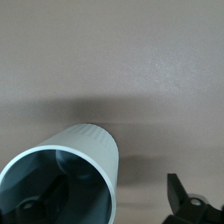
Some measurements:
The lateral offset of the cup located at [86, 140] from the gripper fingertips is 0.025 metres to the left.
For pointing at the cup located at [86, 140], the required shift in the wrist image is up.
